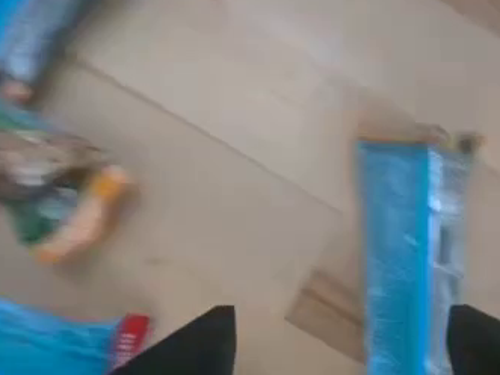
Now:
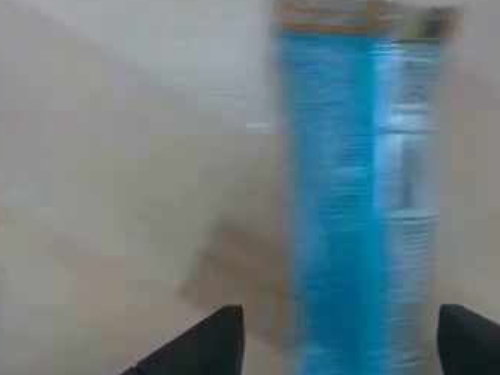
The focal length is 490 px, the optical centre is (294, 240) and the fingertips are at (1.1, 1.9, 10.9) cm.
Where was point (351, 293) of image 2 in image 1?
[406, 320]
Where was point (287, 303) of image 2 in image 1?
[361, 329]
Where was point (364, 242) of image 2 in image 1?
[417, 288]
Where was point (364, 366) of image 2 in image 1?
[416, 372]
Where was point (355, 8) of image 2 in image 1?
[413, 130]
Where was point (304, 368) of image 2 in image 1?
[371, 372]
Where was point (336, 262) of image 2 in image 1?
[397, 301]
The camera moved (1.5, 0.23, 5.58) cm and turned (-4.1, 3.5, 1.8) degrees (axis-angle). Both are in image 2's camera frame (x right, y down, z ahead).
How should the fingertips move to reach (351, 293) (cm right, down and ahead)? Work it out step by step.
Same point in image 1: (406, 320)
Lens distortion: small
Corrected for the turn = (406, 320) rotated by (4.1, -3.5, -1.8) degrees = (376, 281)
Disparity in x = 376 - 351 = 25 px
Pixels from centre = 376 - 294 = 82 px
Depth = (focal length * move right - pixels from centre * move ahead) / disparity = (490 * 1.5 - 82 * 5.58) / 25 = (735 - 457.56) / 25 = 277.44 / 25 = 11.1 cm
Right of the camera = (x - centre x) * depth / focal length = (351 - 294) * 11.1 / 490 = 1.3 cm
Down from the camera = (y - centre y) * depth / focal length = (293 - 240) * 11.1 / 490 = 1.2 cm
Offset = (right, down, depth) - fingertips = (1.3, 1.2, 11.1) - (1.1, 1.9, 10.9) = (0.2, -0.7, 0.2) cm
Between the fingers? yes
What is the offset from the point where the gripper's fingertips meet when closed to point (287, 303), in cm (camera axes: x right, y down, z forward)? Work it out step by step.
Same point in image 1: (361, 329)
Lens distortion: small
Corrected for the turn = (361, 329) rotated by (4.1, -3.5, -1.8) degrees = (332, 291)
Disparity in x = 332 - 287 = 45 px
Pixels from centre = 332 - 294 = 38 px
Depth = (focal length * move right - pixels from centre * move ahead) / disparity = (490 * 1.5 - 38 * 5.58) / 45 = (735 - 212.04) / 45 = 522.96 / 45 = 11.6 cm
Right of the camera = (x - centre x) * depth / focal length = (287 - 294) * 11.6 / 490 = -0.2 cm
Down from the camera = (y - centre y) * depth / focal length = (303 - 240) * 11.6 / 490 = 1.5 cm
Offset = (right, down, depth) - fingertips = (-0.2, 1.5, 11.6) - (1.1, 1.9, 10.9) = (-1.3, -0.4, 0.7) cm
Between the fingers? maybe
